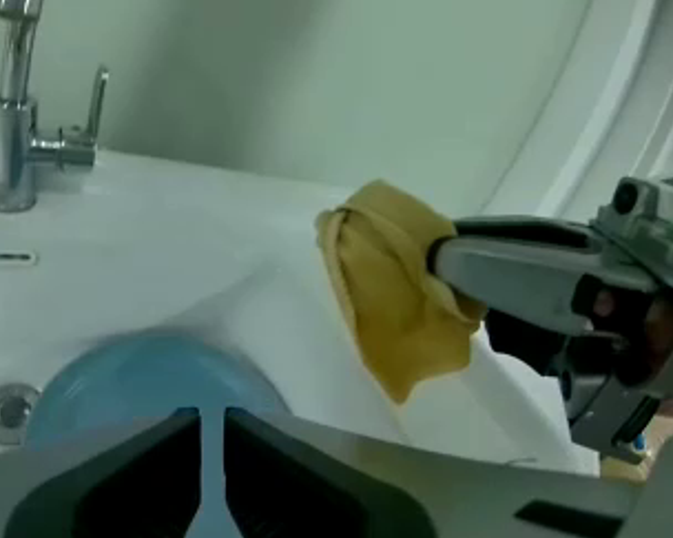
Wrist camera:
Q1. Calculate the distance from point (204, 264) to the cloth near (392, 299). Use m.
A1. about 0.228 metres

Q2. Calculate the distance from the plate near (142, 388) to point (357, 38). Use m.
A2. about 0.621 metres

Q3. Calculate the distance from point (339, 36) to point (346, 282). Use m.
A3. about 0.513 metres

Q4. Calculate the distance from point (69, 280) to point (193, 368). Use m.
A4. about 0.159 metres

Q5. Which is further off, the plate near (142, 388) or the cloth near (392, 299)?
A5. the plate

